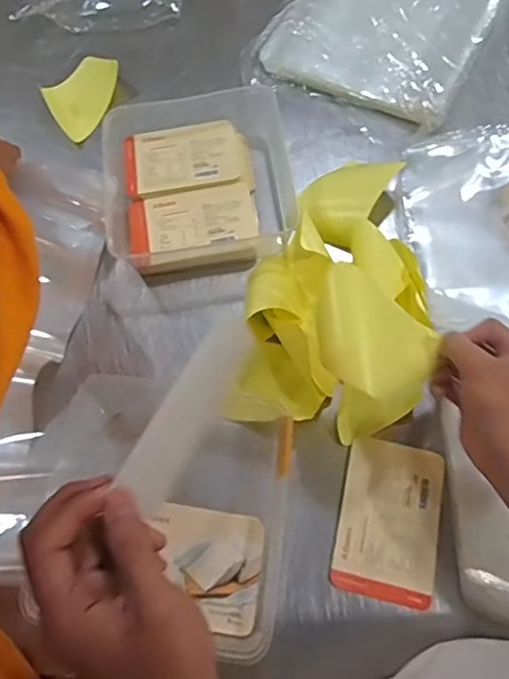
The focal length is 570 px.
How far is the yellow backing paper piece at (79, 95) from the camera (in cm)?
71.5
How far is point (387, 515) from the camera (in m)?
0.499
